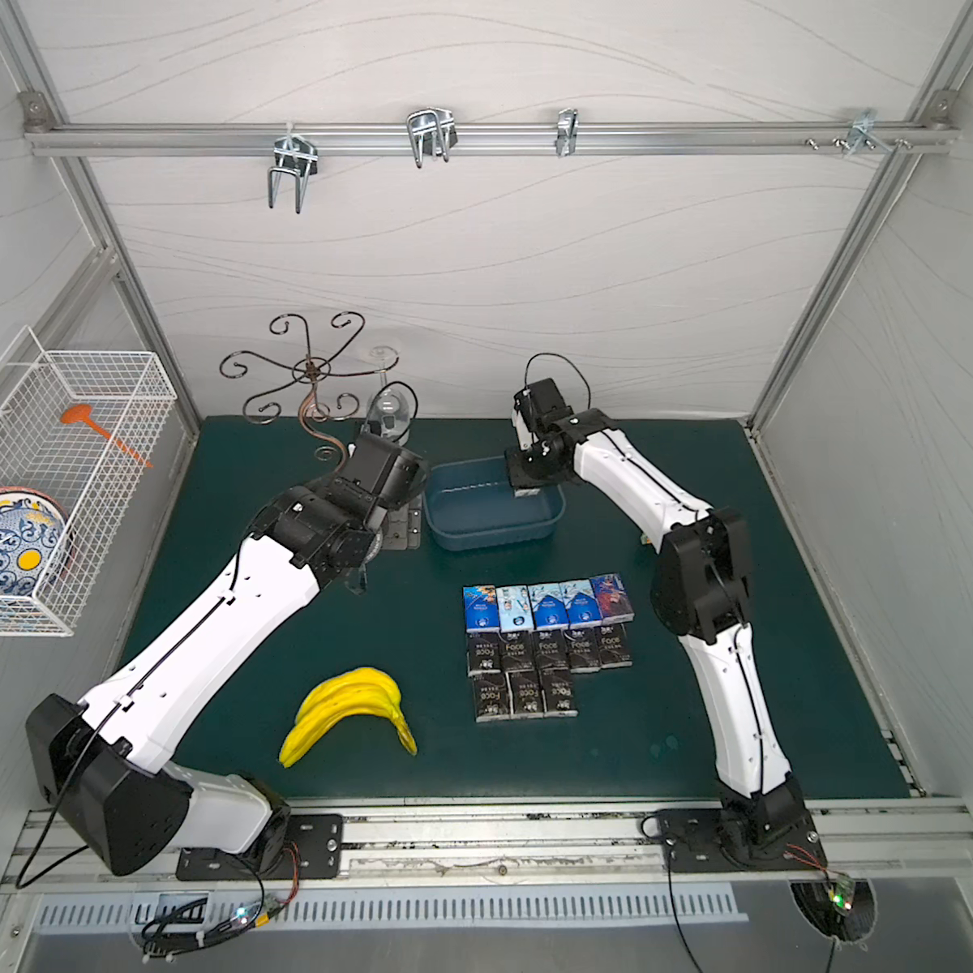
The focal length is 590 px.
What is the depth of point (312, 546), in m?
0.487
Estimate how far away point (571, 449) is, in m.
0.752
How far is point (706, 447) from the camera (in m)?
1.214
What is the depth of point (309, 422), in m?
0.937
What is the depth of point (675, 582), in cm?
61.2
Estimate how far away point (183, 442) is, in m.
1.240
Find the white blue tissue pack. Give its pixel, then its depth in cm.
(517, 614), 93.2 cm
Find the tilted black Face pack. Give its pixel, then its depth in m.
(526, 687), 0.863 m
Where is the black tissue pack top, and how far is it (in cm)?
(615, 648), 90.5 cm
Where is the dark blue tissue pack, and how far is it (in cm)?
(480, 602), 94.4 cm
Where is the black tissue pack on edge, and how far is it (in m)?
(490, 692), 0.856 m
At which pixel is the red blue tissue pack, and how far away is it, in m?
(610, 589), 0.959 m
